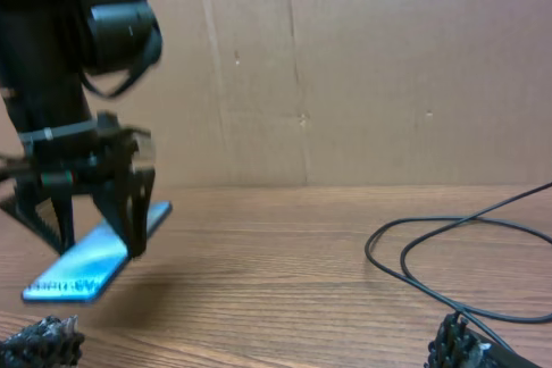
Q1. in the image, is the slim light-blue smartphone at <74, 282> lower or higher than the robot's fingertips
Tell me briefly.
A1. In the image, the slim light-blue smartphone at <74, 282> appears higher than the robot's fingertips.

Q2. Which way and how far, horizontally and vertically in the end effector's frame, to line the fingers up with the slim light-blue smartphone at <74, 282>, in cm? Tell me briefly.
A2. The gripper should go 15.1 cm left and 11.4 cm down.

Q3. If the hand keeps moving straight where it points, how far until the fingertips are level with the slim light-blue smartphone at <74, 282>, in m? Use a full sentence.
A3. Projected onto the approach axis, the distance from the fingertips to the slim light-blue smartphone at <74, 282> comes to 0.174 m.

